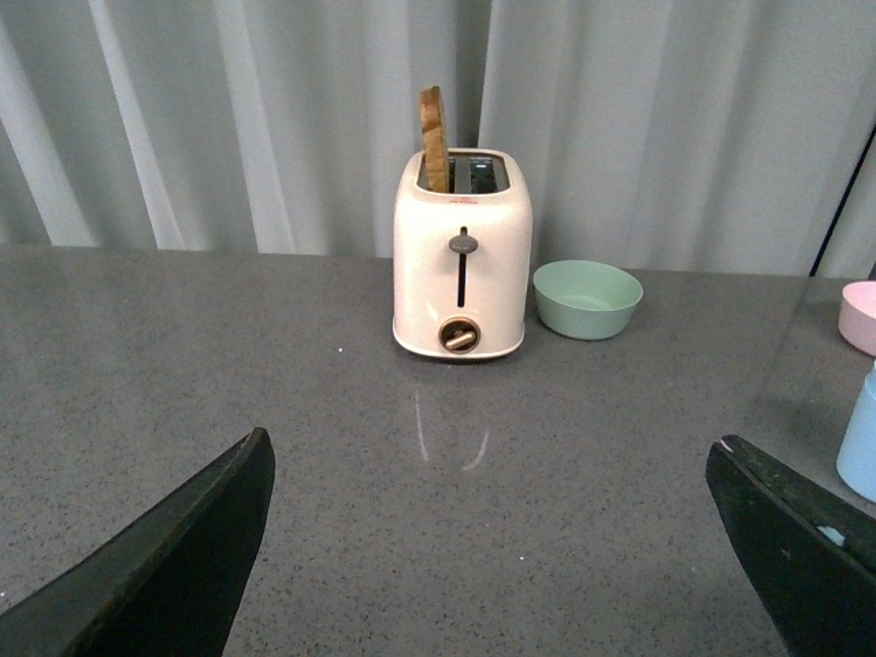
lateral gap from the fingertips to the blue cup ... right: 30.9 centimetres
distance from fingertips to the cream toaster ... 36.8 centimetres
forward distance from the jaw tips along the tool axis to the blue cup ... 23.0 centimetres
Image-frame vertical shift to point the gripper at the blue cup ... down
